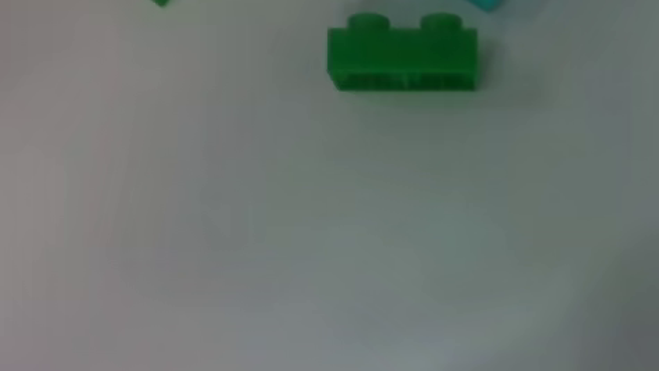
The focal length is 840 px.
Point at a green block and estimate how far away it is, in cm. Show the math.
Location: (371, 54)
Endpoints: (328, 52), (477, 52)
Span in pixels = 477 - 328 = 149 px
Actual span ≈ 3.1 cm
Distance from the camera = focal length · actual span / span in pixels = 840 · 3.1 / 149 = 17.5 cm
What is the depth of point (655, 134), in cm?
18.7
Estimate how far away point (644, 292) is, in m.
0.186
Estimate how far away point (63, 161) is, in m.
0.189
